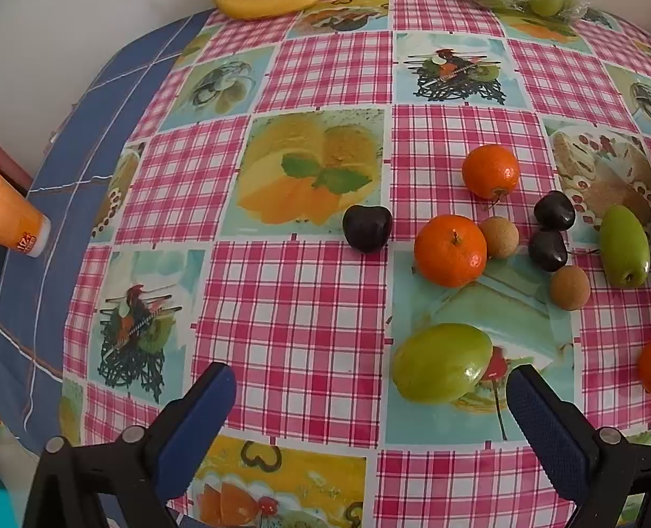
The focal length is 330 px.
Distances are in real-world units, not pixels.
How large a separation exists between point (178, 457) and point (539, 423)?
0.326 feet

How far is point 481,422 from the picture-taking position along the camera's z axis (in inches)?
5.77

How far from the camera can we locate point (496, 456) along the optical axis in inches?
5.37

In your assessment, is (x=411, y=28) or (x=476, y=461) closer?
(x=476, y=461)

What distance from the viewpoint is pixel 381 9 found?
299 millimetres

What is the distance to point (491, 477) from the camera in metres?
0.132

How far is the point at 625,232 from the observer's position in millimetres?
133

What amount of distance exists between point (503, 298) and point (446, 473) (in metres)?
0.105

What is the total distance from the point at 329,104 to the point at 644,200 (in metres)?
0.276

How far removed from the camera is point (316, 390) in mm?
174

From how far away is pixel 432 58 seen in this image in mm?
250

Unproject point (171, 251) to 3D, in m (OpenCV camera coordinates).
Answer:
(-0.120, -0.010, 0.232)

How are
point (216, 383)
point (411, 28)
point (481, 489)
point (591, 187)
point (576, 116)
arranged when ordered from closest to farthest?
point (216, 383), point (481, 489), point (591, 187), point (576, 116), point (411, 28)

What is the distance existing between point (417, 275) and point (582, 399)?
0.424ft

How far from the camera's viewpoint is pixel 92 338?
0.731 feet

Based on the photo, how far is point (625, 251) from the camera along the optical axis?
0.130 m

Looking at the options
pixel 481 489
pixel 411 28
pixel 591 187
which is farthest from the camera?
pixel 411 28

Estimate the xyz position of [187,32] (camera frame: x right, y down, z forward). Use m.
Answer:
(-0.239, -0.373, 0.397)

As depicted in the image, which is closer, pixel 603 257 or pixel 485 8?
pixel 603 257

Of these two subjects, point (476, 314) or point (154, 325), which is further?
point (154, 325)

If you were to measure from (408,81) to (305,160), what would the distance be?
0.117 m

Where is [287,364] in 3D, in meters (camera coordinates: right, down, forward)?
(-0.023, 0.058, 0.183)

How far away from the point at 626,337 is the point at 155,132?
44.7cm
